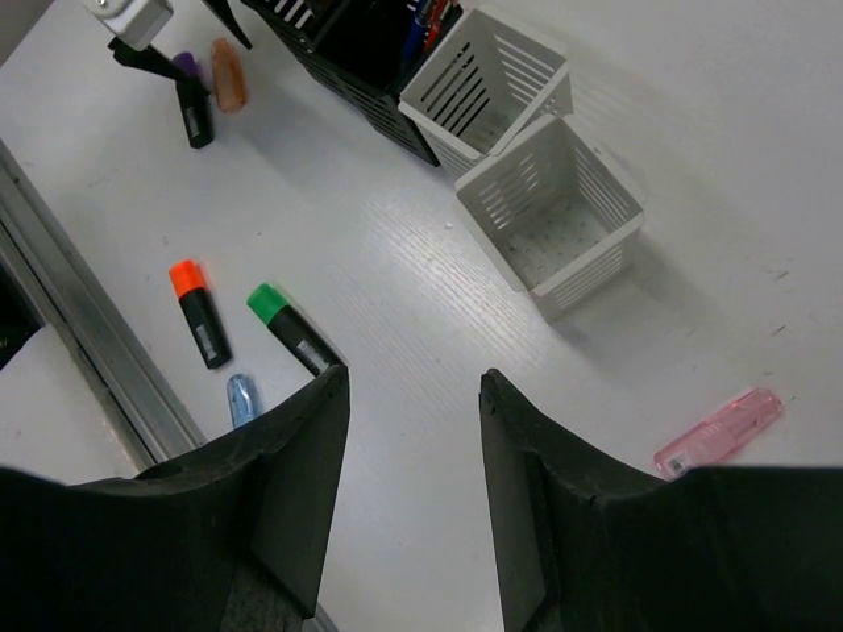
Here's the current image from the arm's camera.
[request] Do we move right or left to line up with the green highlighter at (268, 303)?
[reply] Compared with the jaws, the green highlighter at (268, 303) is off to the left.
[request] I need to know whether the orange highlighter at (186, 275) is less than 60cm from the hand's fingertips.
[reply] yep
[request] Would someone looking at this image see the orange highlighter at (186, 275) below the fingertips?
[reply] Nope.
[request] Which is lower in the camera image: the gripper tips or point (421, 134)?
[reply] In the camera image, the gripper tips appear lower than point (421, 134).
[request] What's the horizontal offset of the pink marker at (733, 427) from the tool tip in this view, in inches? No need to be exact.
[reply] With respect to the gripper tips, the lateral displacement of the pink marker at (733, 427) is 8in right.
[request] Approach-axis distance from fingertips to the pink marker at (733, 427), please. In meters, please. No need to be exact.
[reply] Moving straight along its axis, the tool tip reaches the level of the pink marker at (733, 427) after 0.07m.
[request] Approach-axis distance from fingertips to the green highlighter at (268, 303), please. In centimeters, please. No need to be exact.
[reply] Looking down the gripper's axis, the fingertips are behind the green highlighter at (268, 303) by 20cm.
